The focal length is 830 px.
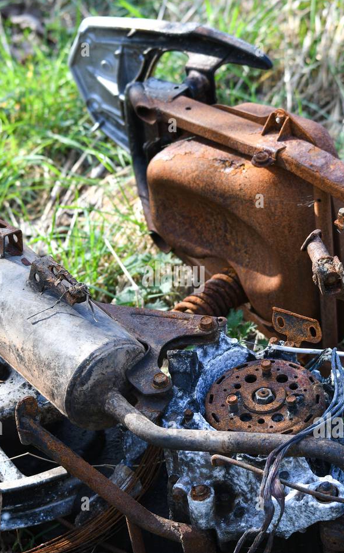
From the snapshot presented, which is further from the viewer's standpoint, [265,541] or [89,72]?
[89,72]

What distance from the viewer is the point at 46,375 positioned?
249 cm

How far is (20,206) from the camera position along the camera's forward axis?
185 inches

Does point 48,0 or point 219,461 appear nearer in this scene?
point 219,461

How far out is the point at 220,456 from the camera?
221cm

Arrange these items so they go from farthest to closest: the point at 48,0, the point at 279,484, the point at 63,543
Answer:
the point at 48,0 → the point at 63,543 → the point at 279,484

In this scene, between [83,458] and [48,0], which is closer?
[83,458]

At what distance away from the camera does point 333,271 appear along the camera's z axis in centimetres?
232

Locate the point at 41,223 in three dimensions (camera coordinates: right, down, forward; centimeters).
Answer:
(-70, -28, 446)

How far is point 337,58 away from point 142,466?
3098mm

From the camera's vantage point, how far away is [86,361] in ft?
7.90

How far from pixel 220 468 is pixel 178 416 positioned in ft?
0.69

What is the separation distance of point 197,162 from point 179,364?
0.84 metres

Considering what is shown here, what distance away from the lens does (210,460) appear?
2376 mm

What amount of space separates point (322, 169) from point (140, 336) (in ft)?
2.69

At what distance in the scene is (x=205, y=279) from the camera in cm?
337

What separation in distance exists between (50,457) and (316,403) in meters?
0.89

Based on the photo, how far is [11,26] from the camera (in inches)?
237

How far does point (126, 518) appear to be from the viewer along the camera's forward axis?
2.48 metres

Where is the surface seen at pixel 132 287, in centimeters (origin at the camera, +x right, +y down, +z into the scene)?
(-18, 5, 380)

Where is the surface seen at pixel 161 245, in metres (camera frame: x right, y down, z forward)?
(-0.05, -0.13, 3.60)

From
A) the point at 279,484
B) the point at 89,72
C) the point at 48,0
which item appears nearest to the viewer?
the point at 279,484

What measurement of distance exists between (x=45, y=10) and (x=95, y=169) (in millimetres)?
1944
